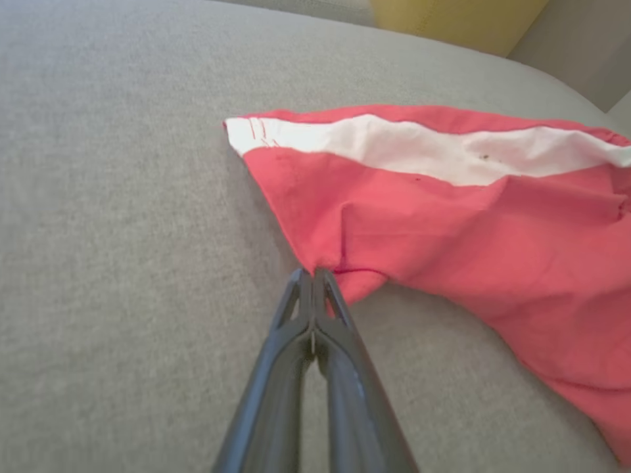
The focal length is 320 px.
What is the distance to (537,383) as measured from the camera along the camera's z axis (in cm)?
16.0

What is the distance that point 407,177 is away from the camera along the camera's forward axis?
0.17 metres

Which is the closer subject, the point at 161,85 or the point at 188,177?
the point at 188,177

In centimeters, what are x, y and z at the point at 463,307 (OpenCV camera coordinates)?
(7.7, 3.7, 16.5)

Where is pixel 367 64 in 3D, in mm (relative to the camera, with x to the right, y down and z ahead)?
(45, -150, 286)

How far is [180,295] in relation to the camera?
0.12 m

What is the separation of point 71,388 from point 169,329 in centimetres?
3.3

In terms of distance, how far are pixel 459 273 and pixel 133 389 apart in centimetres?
13.7

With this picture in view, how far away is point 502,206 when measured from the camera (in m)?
0.17

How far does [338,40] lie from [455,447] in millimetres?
331

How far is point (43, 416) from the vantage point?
0.293ft

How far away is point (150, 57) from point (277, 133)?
107mm

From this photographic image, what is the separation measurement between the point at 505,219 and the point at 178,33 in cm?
24.6

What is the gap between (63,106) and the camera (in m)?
0.15

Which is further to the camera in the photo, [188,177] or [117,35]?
[117,35]

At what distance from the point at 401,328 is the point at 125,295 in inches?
4.53

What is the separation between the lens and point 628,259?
0.539ft

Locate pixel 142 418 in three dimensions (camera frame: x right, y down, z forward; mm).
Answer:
(-55, 58, 97)

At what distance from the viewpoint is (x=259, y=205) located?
0.15m

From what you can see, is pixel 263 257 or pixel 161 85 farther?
pixel 161 85

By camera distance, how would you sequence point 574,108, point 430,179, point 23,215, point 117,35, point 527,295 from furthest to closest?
point 574,108 > point 117,35 > point 430,179 > point 527,295 > point 23,215

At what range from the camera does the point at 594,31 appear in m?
0.61

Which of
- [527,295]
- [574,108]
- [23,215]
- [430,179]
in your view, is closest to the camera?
[23,215]
